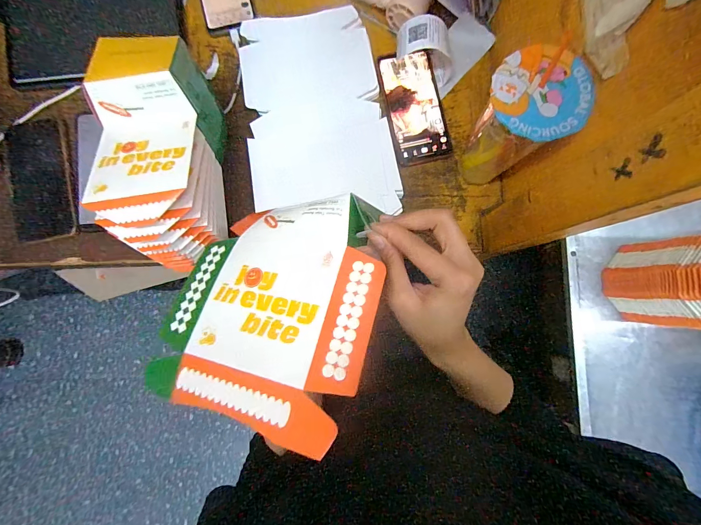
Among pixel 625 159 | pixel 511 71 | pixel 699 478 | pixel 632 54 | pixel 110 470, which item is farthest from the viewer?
pixel 110 470

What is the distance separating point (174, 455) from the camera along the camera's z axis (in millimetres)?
1215

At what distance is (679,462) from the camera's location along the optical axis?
0.45 meters

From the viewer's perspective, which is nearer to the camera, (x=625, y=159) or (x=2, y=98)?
(x=625, y=159)

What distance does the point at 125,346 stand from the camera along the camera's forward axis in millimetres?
1269

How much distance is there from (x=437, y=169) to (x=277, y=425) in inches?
15.43

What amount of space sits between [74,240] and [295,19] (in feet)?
1.47

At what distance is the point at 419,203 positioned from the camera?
0.47 metres

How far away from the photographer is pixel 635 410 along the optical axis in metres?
0.46

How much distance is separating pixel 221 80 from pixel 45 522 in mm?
1664

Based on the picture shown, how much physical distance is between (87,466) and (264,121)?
1.46 m

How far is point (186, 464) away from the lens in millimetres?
1211

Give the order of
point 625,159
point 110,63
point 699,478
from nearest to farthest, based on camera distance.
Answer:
point 625,159, point 110,63, point 699,478

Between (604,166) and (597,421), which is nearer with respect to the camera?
(604,166)

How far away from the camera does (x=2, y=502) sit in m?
1.16

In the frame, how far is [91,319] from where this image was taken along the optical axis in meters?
1.26

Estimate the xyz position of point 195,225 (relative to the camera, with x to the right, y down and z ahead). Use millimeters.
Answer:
(-175, -42, 373)

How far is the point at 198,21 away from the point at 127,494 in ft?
4.91

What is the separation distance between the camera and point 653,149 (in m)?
0.20

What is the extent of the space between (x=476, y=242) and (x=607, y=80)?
23.3 centimetres

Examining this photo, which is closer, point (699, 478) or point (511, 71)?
point (511, 71)

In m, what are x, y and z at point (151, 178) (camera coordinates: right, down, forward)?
(-0.203, -0.086, 0.337)

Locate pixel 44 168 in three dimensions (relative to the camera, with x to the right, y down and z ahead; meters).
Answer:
(-0.477, -0.146, 0.514)
